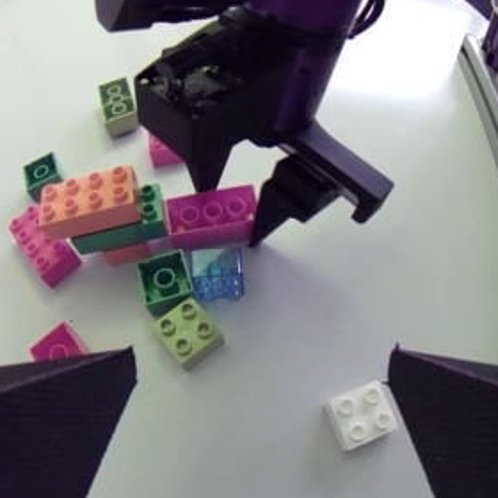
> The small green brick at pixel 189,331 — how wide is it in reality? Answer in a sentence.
It measures about 30 mm.
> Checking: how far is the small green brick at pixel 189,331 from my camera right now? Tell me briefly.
About 231 mm.
